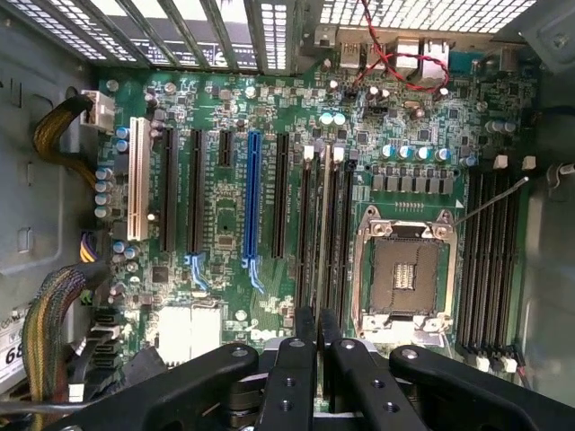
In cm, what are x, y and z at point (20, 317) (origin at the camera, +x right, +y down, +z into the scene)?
(-15.5, 5.7, 20.3)

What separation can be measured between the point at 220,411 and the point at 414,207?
0.695ft

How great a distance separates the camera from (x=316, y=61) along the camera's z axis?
25.9 centimetres

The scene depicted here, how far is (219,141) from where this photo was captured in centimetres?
25.1

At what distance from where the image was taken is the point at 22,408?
0.610 feet

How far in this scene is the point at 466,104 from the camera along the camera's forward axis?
0.26 meters

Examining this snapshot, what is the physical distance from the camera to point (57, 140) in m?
0.20

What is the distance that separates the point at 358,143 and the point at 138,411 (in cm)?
22.7

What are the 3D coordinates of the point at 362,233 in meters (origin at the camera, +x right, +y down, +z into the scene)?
(0.056, 0.011, 0.264)

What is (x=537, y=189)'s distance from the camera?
261mm

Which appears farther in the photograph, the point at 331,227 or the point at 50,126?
the point at 331,227

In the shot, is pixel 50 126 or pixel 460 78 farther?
pixel 460 78

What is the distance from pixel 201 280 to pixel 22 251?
0.371 feet

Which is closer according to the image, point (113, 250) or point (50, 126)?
point (50, 126)

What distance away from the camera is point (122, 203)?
0.857ft

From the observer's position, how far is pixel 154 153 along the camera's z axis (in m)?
0.26

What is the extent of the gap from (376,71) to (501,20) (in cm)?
7.7

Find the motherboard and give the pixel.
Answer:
(234,225)
